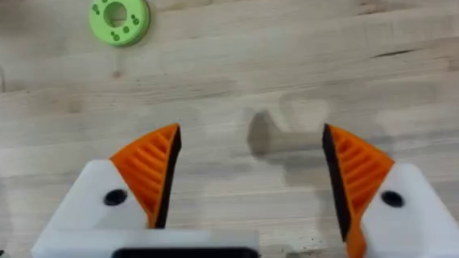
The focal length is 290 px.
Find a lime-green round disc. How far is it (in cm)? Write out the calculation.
Position in the image: (121, 35)
Edges: (89, 16), (149, 16)
Size in the image = 149 - 89 = 60 px
Real size ≈ 9.2 cm
Distance = focal length × real size / size in the image = 290 × 9.2 / 60 = 44.5 cm
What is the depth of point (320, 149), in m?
0.418
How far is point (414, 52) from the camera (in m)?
0.401
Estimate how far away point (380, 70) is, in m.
0.407
